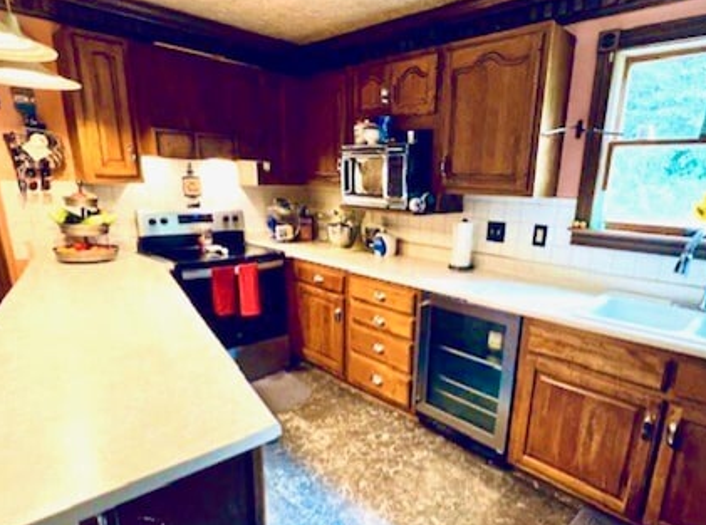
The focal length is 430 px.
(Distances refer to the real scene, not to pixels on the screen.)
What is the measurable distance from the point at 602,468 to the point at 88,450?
6.29ft

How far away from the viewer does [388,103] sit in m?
2.87

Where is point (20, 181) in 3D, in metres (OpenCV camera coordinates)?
(-2.00, -0.47, 2.91)

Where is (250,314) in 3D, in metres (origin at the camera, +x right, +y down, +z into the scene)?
(-0.72, 0.39, 3.20)

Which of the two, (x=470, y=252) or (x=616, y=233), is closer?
(x=616, y=233)

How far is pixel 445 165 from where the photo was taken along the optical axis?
257 cm

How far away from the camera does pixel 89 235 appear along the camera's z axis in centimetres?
276

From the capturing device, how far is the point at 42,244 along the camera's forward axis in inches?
120

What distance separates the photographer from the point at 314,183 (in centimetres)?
369

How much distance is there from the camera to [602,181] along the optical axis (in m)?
2.26

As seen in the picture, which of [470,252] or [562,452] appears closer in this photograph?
[562,452]

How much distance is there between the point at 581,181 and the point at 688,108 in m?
0.56

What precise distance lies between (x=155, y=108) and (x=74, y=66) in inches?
17.8

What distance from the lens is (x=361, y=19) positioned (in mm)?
3068

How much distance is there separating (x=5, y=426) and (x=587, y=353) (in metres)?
1.92

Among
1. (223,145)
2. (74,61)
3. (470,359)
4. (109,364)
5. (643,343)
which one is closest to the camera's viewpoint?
(109,364)

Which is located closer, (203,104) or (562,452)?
(562,452)

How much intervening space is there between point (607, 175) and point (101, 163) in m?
3.01

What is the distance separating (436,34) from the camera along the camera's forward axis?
2.85m

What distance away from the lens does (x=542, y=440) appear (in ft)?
6.43

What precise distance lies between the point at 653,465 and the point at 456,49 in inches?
89.1

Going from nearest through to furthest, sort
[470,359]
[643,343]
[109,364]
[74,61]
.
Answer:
1. [109,364]
2. [643,343]
3. [470,359]
4. [74,61]

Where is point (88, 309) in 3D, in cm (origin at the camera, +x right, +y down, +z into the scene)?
(-102, 20, 179)
